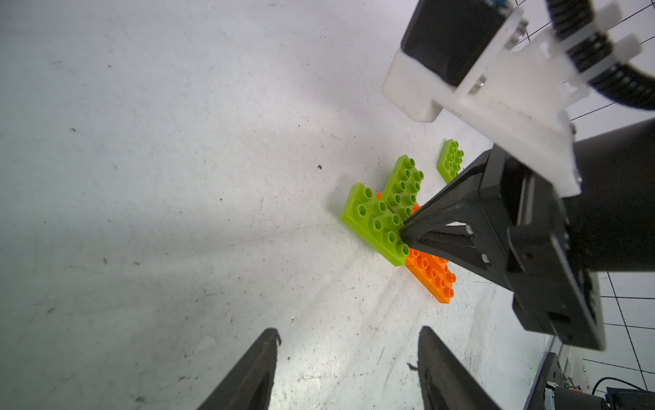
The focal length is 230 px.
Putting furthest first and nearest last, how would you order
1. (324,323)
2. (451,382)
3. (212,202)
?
(324,323) → (212,202) → (451,382)

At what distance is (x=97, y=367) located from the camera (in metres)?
0.09

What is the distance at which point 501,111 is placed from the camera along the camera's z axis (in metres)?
0.09

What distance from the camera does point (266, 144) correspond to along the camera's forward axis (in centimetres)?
15.7

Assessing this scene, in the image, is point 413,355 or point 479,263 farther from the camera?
point 413,355

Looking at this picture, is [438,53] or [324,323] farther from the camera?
[324,323]

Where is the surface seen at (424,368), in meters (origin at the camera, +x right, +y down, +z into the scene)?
(0.032, 0.055, 0.083)

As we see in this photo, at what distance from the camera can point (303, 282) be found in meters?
0.15

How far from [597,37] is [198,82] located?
0.18 m

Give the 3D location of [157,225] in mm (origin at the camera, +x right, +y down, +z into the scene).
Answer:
(-87, 9, 111)

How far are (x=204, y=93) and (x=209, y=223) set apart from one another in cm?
7.5

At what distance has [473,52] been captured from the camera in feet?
0.27

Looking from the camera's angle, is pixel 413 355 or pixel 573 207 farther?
pixel 413 355

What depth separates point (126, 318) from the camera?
9.8 centimetres

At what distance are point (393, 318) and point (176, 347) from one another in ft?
0.50

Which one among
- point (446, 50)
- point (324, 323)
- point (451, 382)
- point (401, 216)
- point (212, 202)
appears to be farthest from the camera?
point (401, 216)

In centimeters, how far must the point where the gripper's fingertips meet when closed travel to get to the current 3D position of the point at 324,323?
6.4

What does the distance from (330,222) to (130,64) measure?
0.465ft

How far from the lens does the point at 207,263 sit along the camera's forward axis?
0.394 ft

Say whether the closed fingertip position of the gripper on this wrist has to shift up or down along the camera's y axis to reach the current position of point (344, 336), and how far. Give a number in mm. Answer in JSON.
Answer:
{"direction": "down", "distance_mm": 36}

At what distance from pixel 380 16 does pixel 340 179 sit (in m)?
0.24

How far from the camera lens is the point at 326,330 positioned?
15.4 centimetres

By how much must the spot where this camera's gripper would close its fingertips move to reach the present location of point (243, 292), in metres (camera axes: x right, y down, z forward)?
(-0.052, -0.005, 0.032)

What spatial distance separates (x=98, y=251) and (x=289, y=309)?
0.309 feet

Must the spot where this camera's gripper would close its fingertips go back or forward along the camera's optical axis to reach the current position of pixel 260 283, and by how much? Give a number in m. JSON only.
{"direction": "forward", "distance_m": 0.039}

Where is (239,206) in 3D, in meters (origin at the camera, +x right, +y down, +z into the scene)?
(-0.058, 0.000, 0.136)

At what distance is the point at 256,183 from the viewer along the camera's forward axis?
0.478 ft
